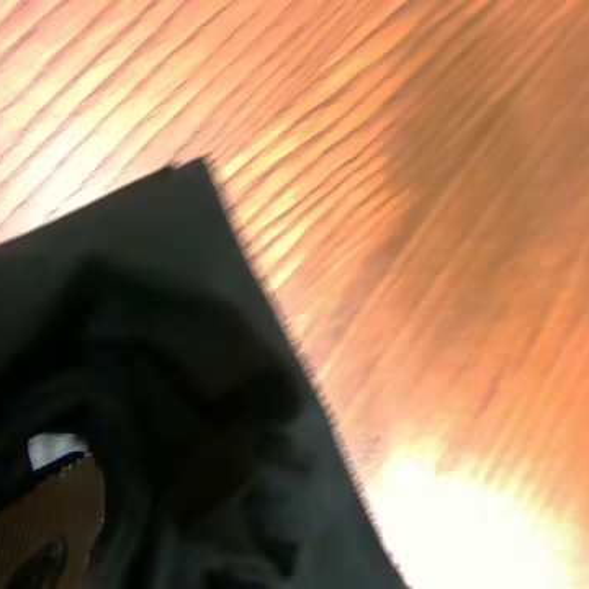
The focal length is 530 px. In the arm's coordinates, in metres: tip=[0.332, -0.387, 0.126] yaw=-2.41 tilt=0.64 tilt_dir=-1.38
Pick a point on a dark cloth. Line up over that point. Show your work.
Dark cloth: at (97, 334)
Going straight down, the gripper lands at: (239, 402)
Gap right in the image ≈ -0.054 m
Gap up in the image ≈ 0.027 m
Image right, in the arm's axes = (cos(yaw), sin(yaw)) = (cos(-2.41), sin(-2.41)) = (-0.744, -0.668)
Image up, in the arm's axes = (-sin(yaw), cos(yaw)) = (0.668, -0.744)
Move = gap right × image right + gap up × image up = -0.054 × (-0.744, -0.668) + 0.027 × (0.668, -0.744) = (0.058, 0.016) m
Goal = tip + move = (0.332, -0.387) + (0.058, 0.016) = (0.390, -0.371) m
Length of the move = √(0.058² + 0.016²) = 0.060 m
Lined up before moving (within 0.02 m)? 0.060 ≥ 0.02, so no
